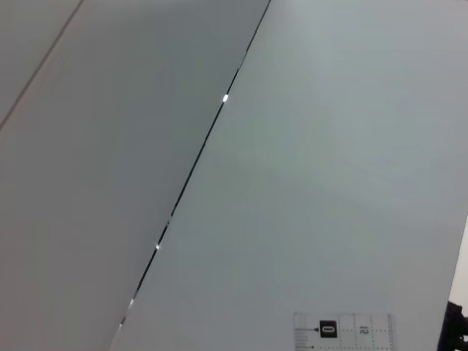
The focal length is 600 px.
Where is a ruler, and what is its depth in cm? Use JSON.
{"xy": [338, 346], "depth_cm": 78.4}
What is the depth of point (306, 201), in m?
0.876
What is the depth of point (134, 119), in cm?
73.0
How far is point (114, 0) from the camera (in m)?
0.631
